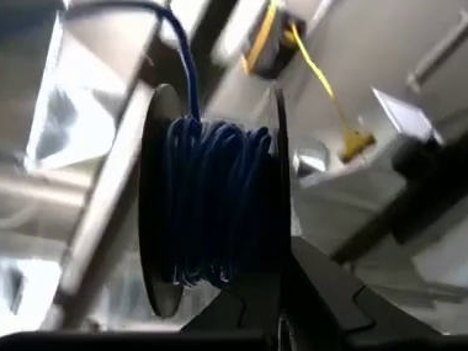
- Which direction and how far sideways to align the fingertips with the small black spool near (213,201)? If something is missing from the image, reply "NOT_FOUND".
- For the small black spool near (213,201): 18 millimeters left.
